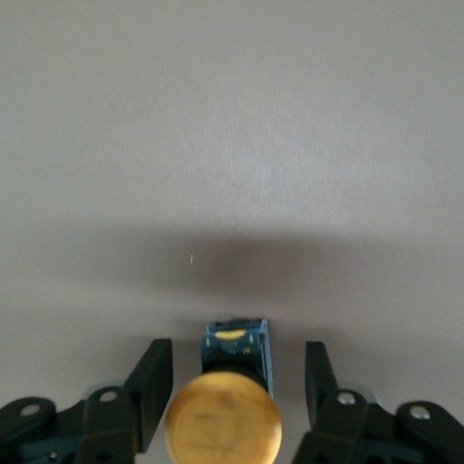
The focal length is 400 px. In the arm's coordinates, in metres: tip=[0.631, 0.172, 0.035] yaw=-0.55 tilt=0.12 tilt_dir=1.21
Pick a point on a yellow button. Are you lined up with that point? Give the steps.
Yellow button: pixel (223, 421)
Where the gripper would land: (240, 363)
Offset right in the image ≈ -0.002 m
Offset up in the image ≈ -0.005 m
Image right, in the arm's axes = (cos(yaw), sin(yaw)) = (cos(-0.55), sin(-0.55)) = (0.853, -0.523)
Image up, in the arm's axes = (-sin(yaw), cos(yaw)) = (0.523, 0.853)
Move = offset right × image right + offset up × image up = -0.002 × (0.853, -0.523) + (-0.005) × (0.523, 0.853) = (-0.004, -0.003) m
Goal = tip + move = (0.631, 0.172) + (-0.004, -0.003) = (0.627, 0.169) m
Distance to move = √((-0.004)² + (-0.003)²) = 0.005 m
Lined up (within 0.02 m)? 0.005 < 0.02, so yes
